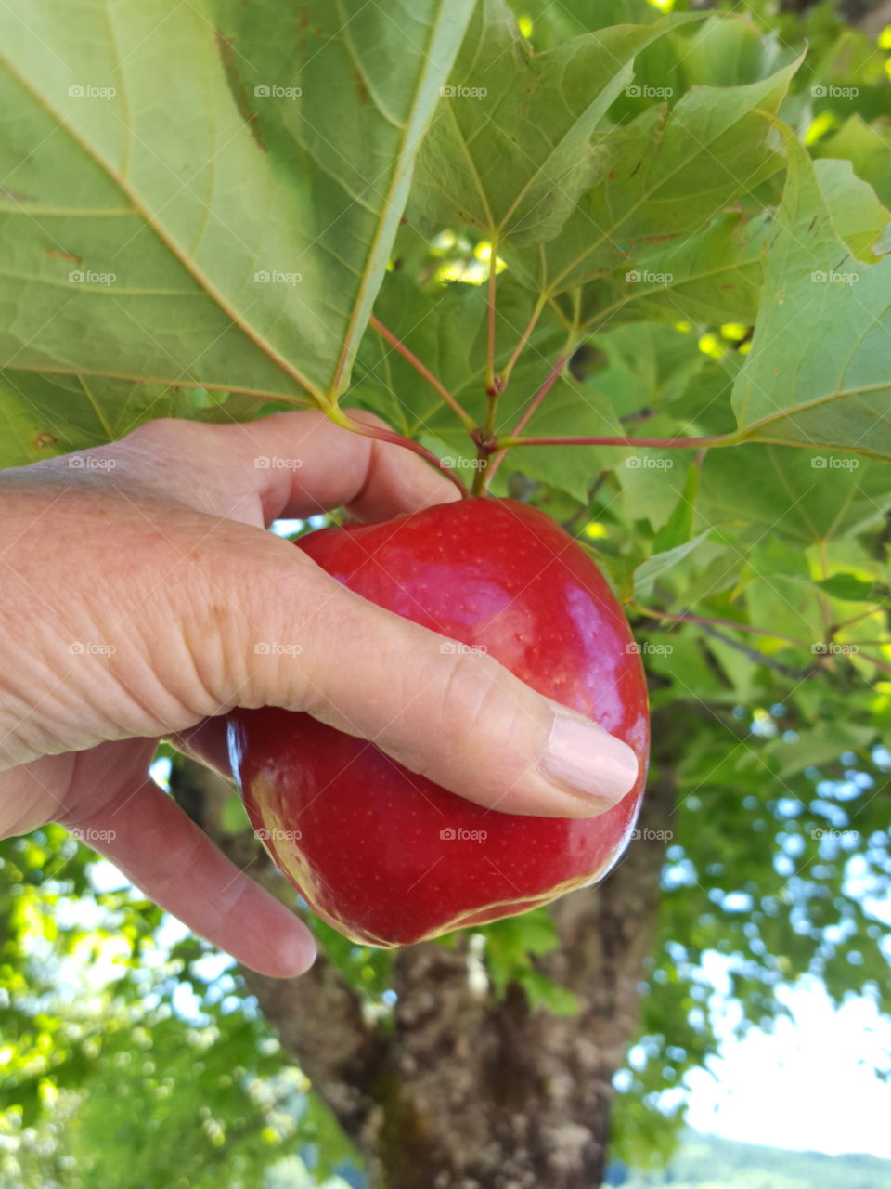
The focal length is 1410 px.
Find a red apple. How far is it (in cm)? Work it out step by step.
Pixel: (404, 816)
Edge pixels: (351, 937), (547, 516)
Size in pixels = √((547 − 351)² + (937 − 516)²) = 464 px
Physical size ≈ 8.0 cm
Depth = focal length × physical size / size in pixels = 1410 × 8.0 / 464 = 24.3 cm
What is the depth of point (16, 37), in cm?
18.7
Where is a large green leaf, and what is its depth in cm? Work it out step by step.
Pixel: (662, 181)
Edge pixels: (529, 283), (797, 64)
Size in pixels = √((797 − 529)² + (283 − 64)²) = 346 px
Physical size ≈ 6.1 cm
Depth = focal length × physical size / size in pixels = 1410 × 6.1 / 346 = 24.9 cm
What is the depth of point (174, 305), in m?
0.224
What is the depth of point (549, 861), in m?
0.244
